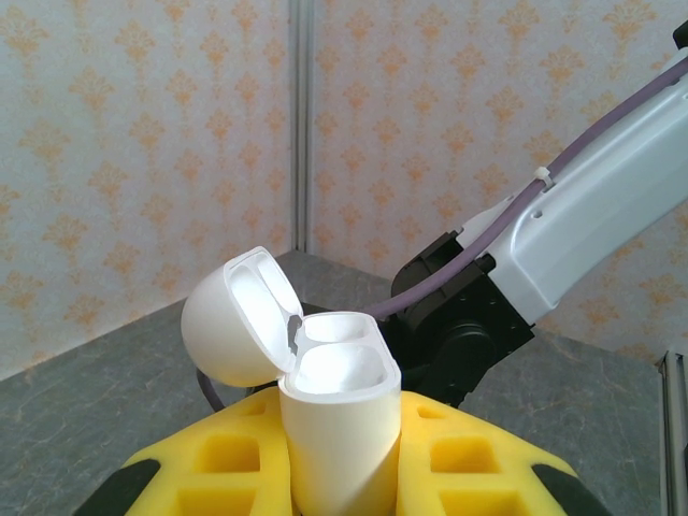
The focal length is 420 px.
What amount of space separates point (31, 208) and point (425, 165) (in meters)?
0.62

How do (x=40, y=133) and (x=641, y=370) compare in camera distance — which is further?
(x=641, y=370)

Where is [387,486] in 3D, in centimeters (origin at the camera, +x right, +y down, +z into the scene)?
(0.8, 3.7, 6.8)

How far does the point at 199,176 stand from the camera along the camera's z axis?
74.6 centimetres

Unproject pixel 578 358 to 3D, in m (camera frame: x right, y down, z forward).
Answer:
(0.360, 0.149, 0.630)

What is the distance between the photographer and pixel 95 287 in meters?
0.64

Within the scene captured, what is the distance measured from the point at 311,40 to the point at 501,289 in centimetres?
76.5

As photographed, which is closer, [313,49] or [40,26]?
[40,26]

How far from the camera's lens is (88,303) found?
0.64 meters

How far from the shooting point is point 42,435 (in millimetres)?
459

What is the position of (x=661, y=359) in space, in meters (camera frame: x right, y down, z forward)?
(0.510, 0.159, 0.661)

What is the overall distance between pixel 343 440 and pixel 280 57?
882 mm

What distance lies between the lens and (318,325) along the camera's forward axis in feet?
0.30

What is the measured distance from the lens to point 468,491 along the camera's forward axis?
0.06 meters

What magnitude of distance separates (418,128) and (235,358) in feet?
2.54

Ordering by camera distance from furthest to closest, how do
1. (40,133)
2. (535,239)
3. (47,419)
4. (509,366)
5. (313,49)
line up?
(313,49), (509,366), (40,133), (47,419), (535,239)

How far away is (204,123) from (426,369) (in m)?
0.64

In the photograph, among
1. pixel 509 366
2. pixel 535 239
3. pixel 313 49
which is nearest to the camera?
pixel 535 239

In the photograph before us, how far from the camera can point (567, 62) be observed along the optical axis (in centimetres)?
61.8

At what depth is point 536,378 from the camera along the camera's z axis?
1.914 ft

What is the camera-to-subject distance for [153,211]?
0.69 m

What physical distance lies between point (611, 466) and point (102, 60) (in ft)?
2.61

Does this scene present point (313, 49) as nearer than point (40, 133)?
No
